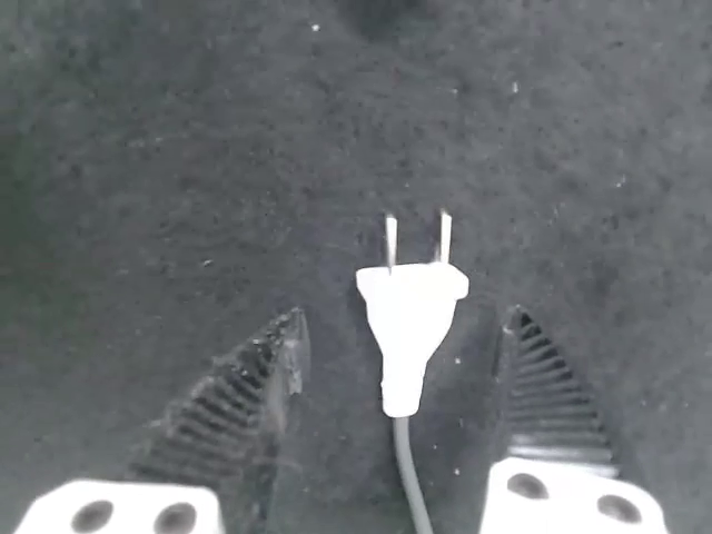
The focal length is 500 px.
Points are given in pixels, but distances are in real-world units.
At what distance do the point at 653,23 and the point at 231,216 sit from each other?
106mm

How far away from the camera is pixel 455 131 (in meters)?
0.117

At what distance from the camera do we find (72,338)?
120 mm

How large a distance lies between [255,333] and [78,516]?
0.189ft

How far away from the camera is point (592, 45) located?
115 mm

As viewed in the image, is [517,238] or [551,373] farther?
[517,238]

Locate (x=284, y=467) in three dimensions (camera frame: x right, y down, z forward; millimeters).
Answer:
(-17, 55, 133)

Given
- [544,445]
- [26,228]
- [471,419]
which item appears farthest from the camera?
[471,419]

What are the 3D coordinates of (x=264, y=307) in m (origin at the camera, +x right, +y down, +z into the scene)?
(-0.021, 0.012, 0.122)

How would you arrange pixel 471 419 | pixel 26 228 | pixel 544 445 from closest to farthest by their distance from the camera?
pixel 544 445 → pixel 26 228 → pixel 471 419

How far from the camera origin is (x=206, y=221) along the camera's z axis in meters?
0.117

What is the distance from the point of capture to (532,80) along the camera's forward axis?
115mm

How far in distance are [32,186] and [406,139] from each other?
0.275ft

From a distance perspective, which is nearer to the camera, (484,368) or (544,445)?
(544,445)

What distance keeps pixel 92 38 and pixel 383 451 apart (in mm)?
119

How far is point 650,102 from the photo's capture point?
4.67 inches

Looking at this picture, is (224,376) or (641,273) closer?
(224,376)

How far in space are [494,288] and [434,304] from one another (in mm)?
16

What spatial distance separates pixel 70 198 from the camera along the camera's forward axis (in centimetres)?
11.3

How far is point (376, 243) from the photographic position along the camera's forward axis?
12.1cm

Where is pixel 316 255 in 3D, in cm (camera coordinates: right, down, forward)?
(-0.8, -0.1, 12.0)

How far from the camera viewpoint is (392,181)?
0.387 feet

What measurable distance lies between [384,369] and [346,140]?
5.8 cm
